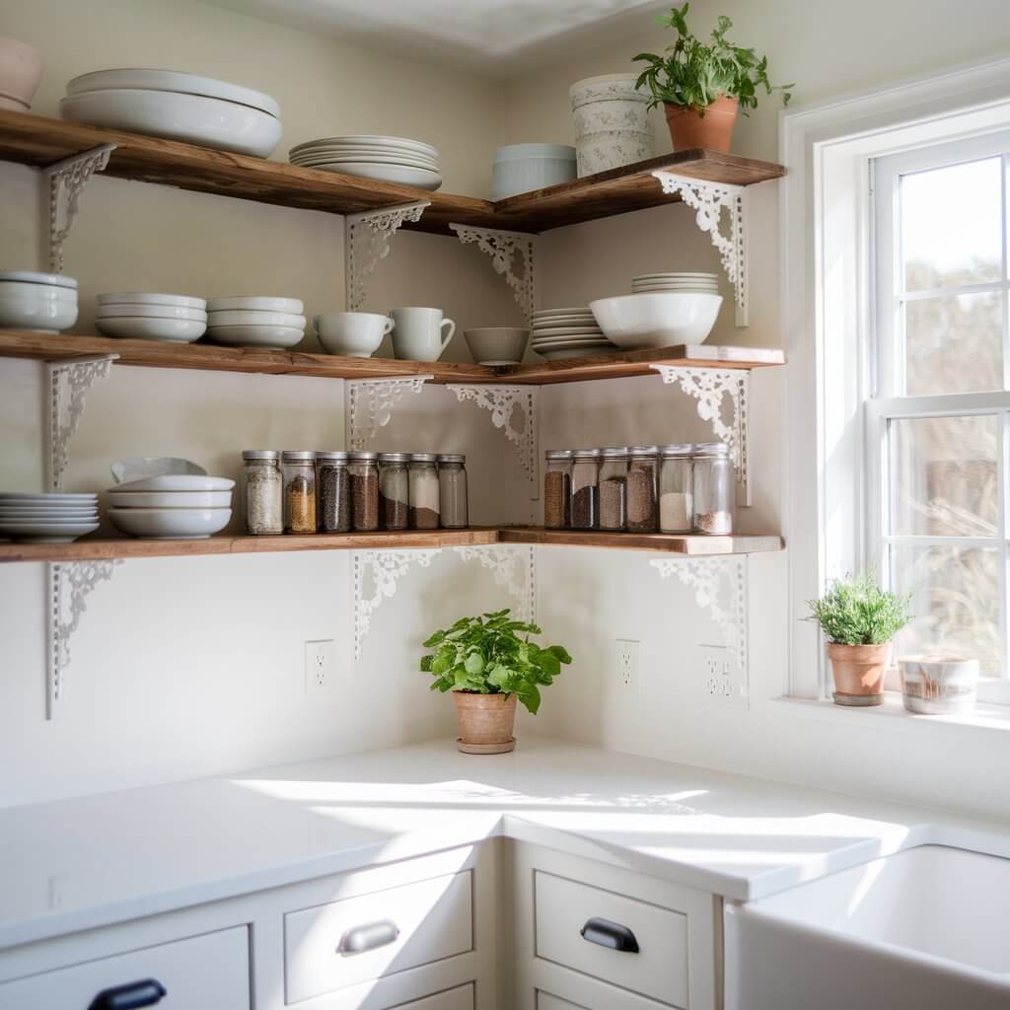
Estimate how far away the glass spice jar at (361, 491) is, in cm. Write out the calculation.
Edges: (361, 451), (365, 532)
Real size ≈ 16.8 cm
Apparent size = sqrt((365 - 361)^2 + (532 - 451)^2) = 81 px
Focal length ≈ 1190 px
Distance = focal length * real size / apparent size = 1190 * 16.8 / 81 = 246.8 cm
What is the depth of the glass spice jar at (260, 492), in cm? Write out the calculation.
Edges: (261, 450), (264, 535)
Real size ≈ 16.8 cm
Apparent size = sqrt((264 - 261)^2 + (535 - 450)^2) = 85 px
Distance = focal length * real size / apparent size = 1190 * 16.8 / 85 = 235.2 cm
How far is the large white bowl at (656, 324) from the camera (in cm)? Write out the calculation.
Edges: (590, 308), (721, 308)
Real size ≈ 25.3 cm
Apparent size = 721 - 590 = 131 px
Distance = focal length * real size / apparent size = 1190 * 25.3 / 131 = 229.8 cm
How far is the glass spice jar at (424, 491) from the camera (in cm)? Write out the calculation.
Edges: (422, 453), (424, 530)
Real size ≈ 16.6 cm
Apparent size = sqrt((424 - 422)^2 + (530 - 453)^2) = 77 px
Distance = focal length * real size / apparent size = 1190 * 16.6 / 77 = 256.5 cm
